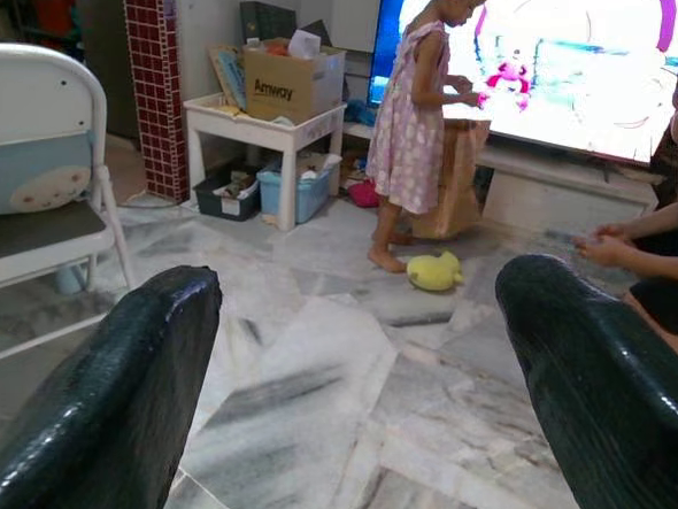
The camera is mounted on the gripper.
Q1. Give me the depth of the standing child at pixel (415, 110). In inches, please. A rough figure will do.
A1. 54in.

Q2. What's the length of the vector from the spot at pixel (639, 264) to the spot at pixel (8, 282)? In inches, please. A rough figure will do.
A2. 51in.

Q3. The yellow toy at pixel (436, 271) or the spot at pixel (570, 362), which one's closer?
A3. The spot at pixel (570, 362).

Q4. Tell me if the spot at pixel (639, 264) is nearer to the camera than 60in. (yes/no)
A4. Yes.

Q5. Measured from the camera, is the spot at pixel (614, 325) farther than the spot at pixel (8, 282)? (yes/no)
A5. No.

Q6. How far into the scene is the spot at pixel (81, 153), counting from the camera? In inches, please. A rough figure will do.
A6. 35in.

Q7. How far does the camera sit from the spot at pixel (246, 475)? In inches, please. A rough figure will do.
A7. 37in.

Q8. How far from the yellow toy at pixel (436, 271) is the standing child at pixel (415, 110)? In inches, please. A rough figure will do.
A8. 20in.

